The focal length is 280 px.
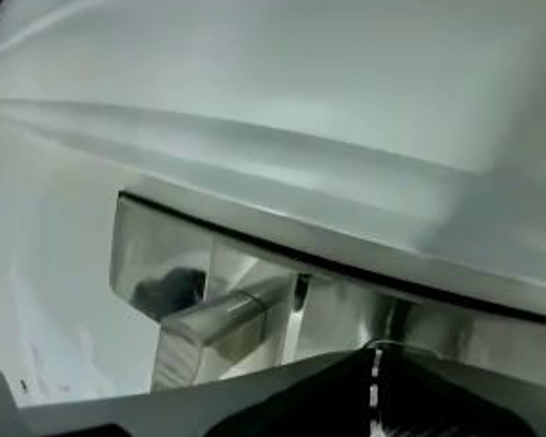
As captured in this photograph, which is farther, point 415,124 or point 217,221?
point 217,221

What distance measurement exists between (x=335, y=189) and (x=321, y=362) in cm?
6.5

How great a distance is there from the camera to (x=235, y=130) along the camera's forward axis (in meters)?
0.118

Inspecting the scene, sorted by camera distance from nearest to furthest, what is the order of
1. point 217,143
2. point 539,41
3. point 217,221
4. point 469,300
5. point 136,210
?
1. point 539,41
2. point 469,300
3. point 217,143
4. point 217,221
5. point 136,210

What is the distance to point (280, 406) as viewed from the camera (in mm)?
67

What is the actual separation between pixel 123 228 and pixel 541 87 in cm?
23.6

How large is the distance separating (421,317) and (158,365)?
0.347 feet

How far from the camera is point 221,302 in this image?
5.01 inches

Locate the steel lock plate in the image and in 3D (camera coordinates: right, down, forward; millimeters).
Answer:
(543, 343), at (109, 56, 76)

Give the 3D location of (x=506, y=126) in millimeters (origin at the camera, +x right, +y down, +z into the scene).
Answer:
(69, -30, 63)

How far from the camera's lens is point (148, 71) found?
5.53 inches

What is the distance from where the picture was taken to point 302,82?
0.098 metres

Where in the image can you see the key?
(374, 376)

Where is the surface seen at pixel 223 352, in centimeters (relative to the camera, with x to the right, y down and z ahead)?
(-2.2, 5.3, 11.3)

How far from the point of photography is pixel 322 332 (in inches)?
4.79

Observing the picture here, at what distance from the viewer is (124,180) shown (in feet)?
0.660

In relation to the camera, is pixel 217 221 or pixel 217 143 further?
pixel 217 221

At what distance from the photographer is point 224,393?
74 mm

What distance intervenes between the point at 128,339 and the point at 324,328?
165 mm
